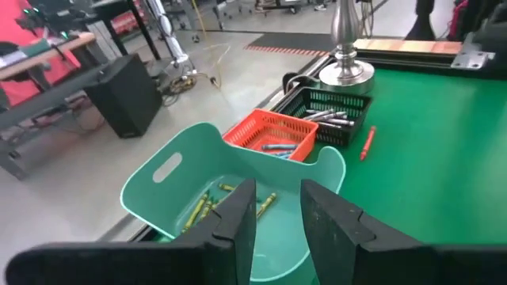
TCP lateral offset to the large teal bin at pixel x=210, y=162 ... Left: 0.094 m
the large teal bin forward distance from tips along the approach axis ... 0.333 m
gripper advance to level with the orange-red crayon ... 0.376 m
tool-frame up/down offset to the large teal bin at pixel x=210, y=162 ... Down: 0.135 m
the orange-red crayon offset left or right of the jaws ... Right: 0.215 m
